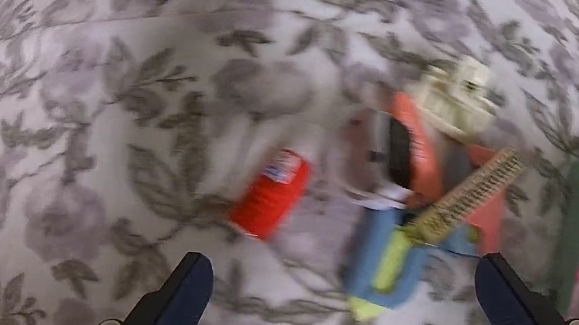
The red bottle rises 1.9 cm from the tabletop.
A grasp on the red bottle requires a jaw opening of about 2.5 cm.
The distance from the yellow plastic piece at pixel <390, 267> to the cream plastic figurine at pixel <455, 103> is 10.7 cm.
